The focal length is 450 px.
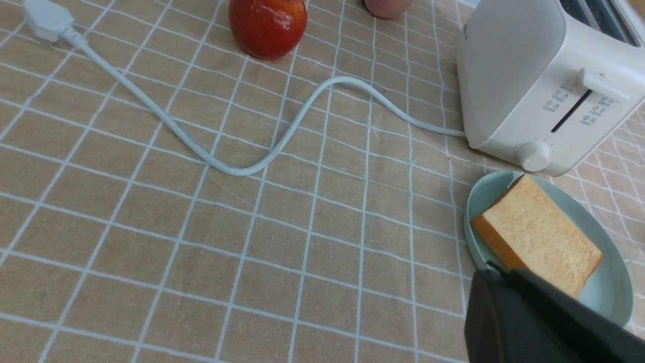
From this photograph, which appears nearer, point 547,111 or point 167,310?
point 167,310

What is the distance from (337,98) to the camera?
0.500 m

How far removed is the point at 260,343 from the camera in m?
0.313

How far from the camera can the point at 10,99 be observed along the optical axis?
33.8cm

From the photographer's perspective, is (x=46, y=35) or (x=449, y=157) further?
(x=449, y=157)

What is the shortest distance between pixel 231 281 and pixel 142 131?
14.8 cm

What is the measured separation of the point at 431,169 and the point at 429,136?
0.050 metres

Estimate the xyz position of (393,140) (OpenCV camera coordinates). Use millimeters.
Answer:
(74, -51, 498)

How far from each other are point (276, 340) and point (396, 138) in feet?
0.880

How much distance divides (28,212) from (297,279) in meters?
0.190

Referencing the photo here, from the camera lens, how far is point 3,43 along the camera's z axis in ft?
1.188

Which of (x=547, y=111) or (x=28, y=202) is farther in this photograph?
(x=547, y=111)

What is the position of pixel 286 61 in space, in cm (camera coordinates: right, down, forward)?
(-4.3, -13.8, 50.2)

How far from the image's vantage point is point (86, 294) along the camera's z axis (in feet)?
0.949

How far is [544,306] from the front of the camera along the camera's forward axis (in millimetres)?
97

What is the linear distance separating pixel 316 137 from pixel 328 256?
5.25 inches

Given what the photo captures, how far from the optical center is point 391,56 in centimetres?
59.4

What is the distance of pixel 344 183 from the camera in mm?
433

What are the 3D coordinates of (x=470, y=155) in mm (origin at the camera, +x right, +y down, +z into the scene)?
(167, -37, 528)

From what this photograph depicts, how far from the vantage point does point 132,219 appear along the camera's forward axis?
330 mm

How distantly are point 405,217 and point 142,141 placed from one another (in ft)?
0.803
